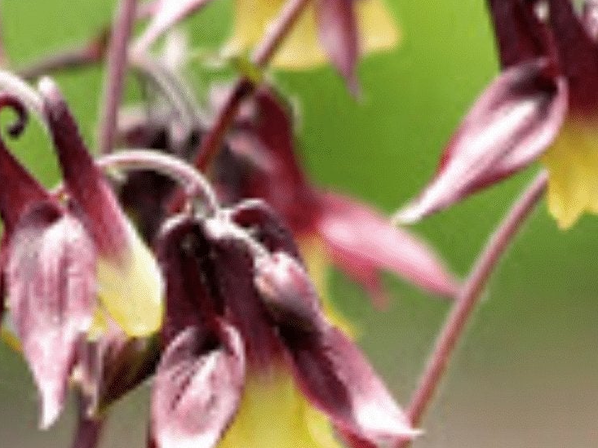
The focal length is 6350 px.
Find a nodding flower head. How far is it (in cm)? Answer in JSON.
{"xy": [60, 257], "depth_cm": 72.2}
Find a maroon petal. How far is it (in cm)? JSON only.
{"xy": [50, 303], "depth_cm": 72.1}
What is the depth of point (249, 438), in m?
0.734
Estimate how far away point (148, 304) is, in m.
0.724
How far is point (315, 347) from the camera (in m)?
0.732
